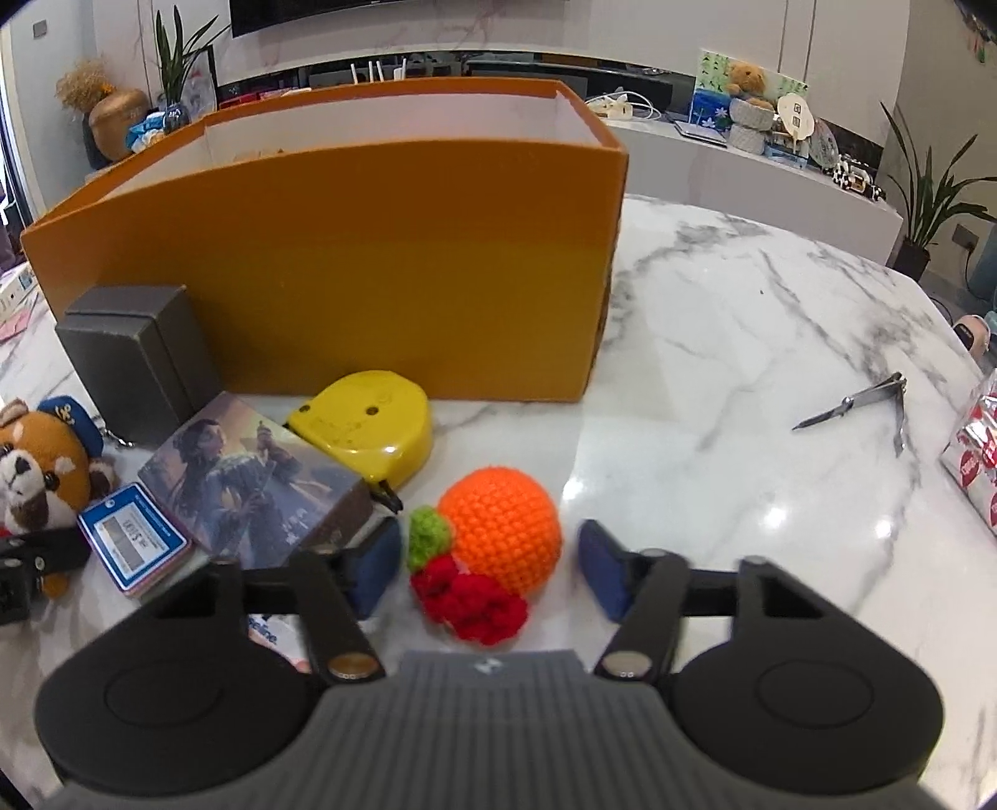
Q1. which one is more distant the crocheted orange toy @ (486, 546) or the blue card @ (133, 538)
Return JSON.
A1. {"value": "blue card"}

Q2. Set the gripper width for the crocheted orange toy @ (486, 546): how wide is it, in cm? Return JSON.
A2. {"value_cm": 4.0}

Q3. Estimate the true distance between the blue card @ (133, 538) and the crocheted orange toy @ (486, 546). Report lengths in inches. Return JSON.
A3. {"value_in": 6.1}

